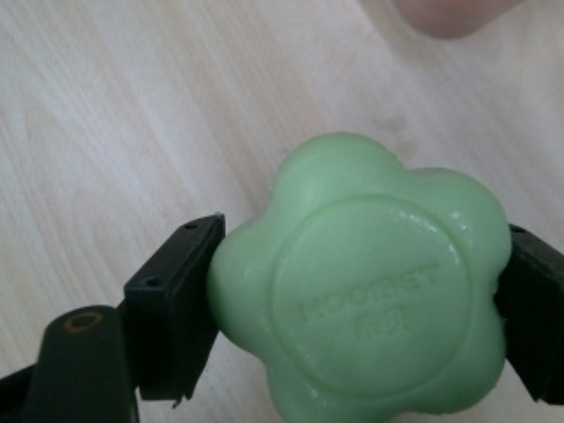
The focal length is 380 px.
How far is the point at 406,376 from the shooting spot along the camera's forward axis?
6.8 centimetres

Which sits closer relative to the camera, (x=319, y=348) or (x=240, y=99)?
(x=319, y=348)

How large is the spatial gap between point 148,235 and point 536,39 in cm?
16.7

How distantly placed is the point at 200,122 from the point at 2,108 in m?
0.075

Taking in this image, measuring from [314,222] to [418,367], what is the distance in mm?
33

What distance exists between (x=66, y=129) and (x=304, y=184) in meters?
0.121

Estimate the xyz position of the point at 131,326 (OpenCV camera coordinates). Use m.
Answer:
(-0.026, 0.020, 0.068)

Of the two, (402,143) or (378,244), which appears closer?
(378,244)

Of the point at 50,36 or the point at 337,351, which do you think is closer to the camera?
the point at 337,351

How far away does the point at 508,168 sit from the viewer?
0.141 metres

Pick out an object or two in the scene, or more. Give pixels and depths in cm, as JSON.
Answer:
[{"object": "green soap", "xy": [358, 291], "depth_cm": 6.7}]

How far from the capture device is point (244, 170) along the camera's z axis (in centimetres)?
14.7

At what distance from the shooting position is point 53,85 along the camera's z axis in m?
0.151

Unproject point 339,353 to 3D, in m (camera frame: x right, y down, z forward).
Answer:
(0.010, 0.026, 0.068)

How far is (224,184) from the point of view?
0.483 ft

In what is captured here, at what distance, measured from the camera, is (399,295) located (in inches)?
2.59

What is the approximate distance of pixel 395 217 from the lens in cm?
6.5

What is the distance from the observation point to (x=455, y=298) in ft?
0.216
